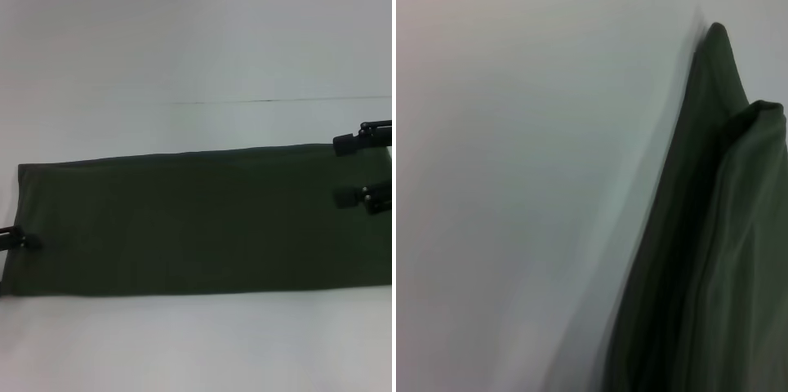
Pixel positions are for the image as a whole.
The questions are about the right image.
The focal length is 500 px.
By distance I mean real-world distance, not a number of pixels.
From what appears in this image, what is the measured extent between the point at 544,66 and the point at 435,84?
0.041m

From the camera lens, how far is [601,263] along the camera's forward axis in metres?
0.179

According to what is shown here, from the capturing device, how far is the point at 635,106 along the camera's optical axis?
197 millimetres

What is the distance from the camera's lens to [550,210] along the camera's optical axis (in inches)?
6.18

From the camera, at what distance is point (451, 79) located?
0.127 m

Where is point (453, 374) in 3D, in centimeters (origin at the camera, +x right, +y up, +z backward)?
(-3.5, -4.6, -12.8)

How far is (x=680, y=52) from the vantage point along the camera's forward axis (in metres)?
0.226

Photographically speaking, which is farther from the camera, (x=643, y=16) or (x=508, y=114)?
(x=643, y=16)

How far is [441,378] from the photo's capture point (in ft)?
0.411

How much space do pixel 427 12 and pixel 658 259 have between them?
0.432 feet

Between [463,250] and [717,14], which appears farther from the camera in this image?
[717,14]

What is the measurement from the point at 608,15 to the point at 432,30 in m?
0.078

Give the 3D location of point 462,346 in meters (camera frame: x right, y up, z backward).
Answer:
(-0.034, -0.039, -0.130)

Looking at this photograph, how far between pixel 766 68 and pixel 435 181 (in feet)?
0.821

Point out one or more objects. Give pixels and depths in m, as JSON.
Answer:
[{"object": "white table", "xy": [485, 205], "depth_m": 0.136}]

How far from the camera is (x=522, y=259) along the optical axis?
14.7cm

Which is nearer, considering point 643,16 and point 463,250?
point 463,250

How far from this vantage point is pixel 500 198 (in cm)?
14.0
